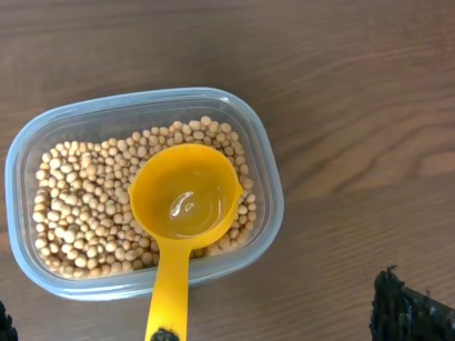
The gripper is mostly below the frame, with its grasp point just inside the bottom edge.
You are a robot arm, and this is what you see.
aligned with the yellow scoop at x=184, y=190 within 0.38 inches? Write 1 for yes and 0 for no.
0
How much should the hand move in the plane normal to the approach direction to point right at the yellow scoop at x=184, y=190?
Go 0.002 meters to the right and 0.022 meters down.
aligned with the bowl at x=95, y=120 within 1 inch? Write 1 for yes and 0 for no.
0
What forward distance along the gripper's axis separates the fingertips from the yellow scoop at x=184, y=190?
I'd say 0.145 meters.
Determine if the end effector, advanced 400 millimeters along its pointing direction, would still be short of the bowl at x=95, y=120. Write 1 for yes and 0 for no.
0
